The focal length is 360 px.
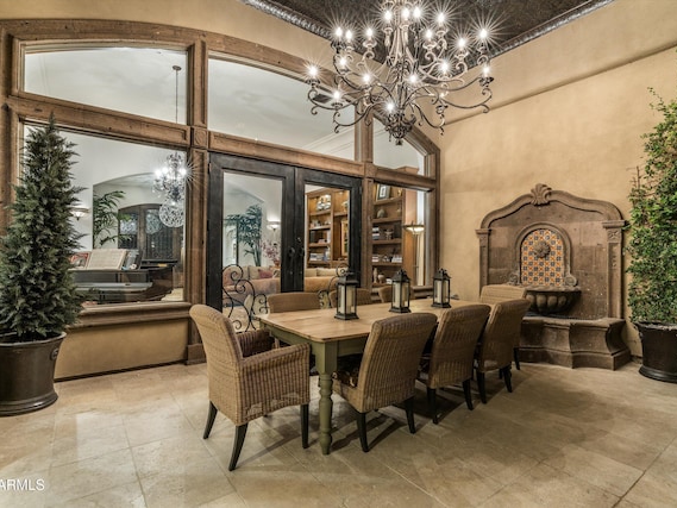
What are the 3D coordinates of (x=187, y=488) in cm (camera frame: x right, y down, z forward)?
(-78, 121, 187)

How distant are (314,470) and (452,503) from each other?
740 millimetres

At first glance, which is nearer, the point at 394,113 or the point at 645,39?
the point at 394,113

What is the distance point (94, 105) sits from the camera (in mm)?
3496

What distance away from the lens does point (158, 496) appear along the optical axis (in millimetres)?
1802

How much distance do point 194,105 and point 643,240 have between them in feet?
16.8

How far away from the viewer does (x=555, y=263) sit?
15.7ft

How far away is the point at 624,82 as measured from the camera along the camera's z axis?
14.0 ft

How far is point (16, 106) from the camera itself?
3139 millimetres

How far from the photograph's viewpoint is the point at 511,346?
3100mm

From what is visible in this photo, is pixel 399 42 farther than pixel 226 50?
No

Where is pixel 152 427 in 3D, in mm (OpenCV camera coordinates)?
(-1292, 1209, 2510)

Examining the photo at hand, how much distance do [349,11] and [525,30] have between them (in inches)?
99.7

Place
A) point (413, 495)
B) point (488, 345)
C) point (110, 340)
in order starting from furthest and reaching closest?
1. point (110, 340)
2. point (488, 345)
3. point (413, 495)

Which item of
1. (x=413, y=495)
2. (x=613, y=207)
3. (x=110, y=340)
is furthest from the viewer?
(x=613, y=207)

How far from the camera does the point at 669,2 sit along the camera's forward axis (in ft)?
12.8

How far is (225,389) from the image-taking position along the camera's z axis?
211 centimetres

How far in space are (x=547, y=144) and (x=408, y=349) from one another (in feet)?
13.7

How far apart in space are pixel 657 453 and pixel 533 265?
3.07 metres

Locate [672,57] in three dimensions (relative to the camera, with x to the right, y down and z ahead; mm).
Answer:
(3697, -2170, 3958)

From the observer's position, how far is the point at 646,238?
12.7 ft

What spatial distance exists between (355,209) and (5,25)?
4.01m

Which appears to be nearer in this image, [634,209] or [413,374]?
[413,374]
